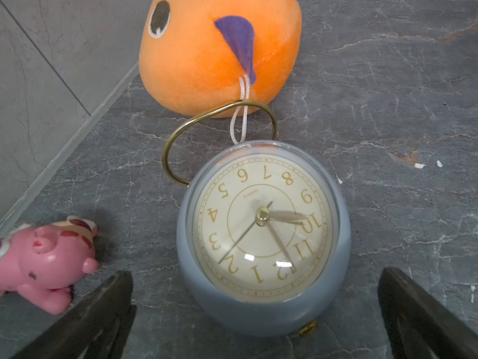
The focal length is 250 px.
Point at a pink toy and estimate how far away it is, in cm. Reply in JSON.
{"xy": [40, 267], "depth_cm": 12.9}
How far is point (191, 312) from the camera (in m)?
0.14
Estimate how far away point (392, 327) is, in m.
0.09
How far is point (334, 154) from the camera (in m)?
0.19
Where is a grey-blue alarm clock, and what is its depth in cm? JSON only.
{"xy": [264, 235], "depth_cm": 11.6}
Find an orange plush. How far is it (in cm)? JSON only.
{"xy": [221, 36], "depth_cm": 14.4}
